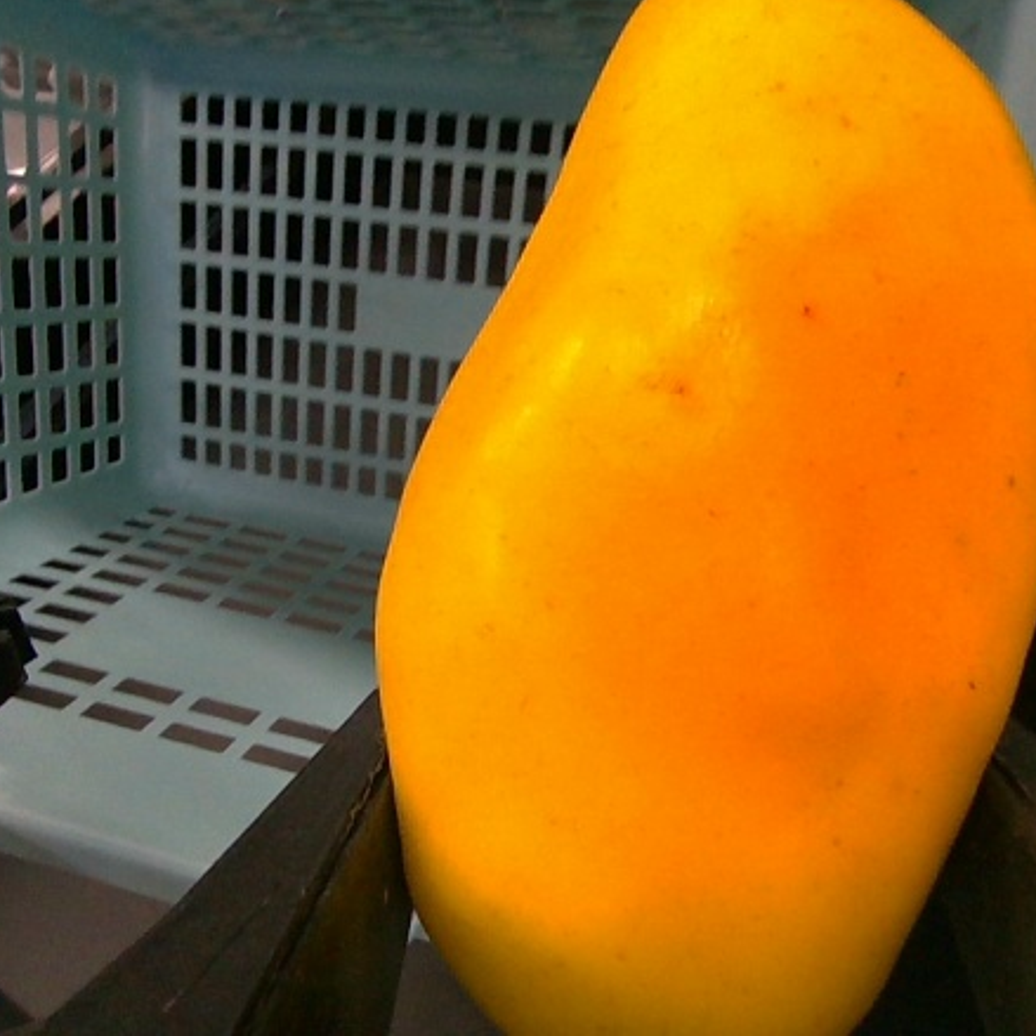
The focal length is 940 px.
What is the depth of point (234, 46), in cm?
38.1
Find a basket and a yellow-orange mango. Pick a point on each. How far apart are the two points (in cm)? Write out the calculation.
Basket: pixel (185, 180), depth ≈ 41.5 cm
Yellow-orange mango: pixel (716, 576), depth ≈ 6.6 cm
Offset across the image ≈ 23.0 cm
Depth offset = 41.5 − 6.6 = 34.9 cm
Distance = √(offset across the image² + depth offset²) = √(23.0² + 34.9²) = 41.8 cm
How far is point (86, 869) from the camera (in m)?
0.26
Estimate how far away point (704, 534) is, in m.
0.07
